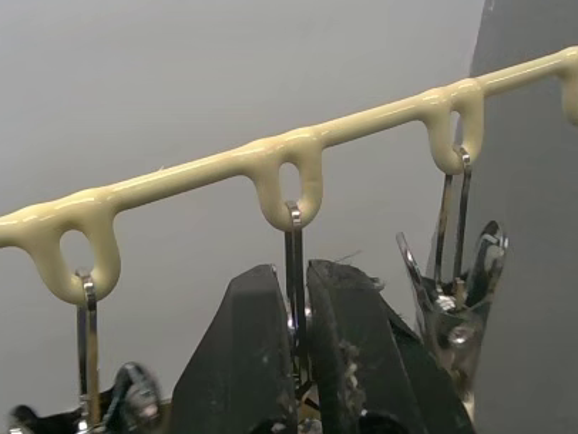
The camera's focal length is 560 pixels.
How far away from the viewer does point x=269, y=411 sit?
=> About 6.5 cm.
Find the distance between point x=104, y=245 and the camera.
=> About 10.5 cm.
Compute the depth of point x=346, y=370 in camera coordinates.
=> About 7.0 cm.
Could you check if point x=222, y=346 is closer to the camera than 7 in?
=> Yes.
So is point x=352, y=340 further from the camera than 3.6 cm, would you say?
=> Yes.
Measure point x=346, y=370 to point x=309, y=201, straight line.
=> About 5.3 cm.
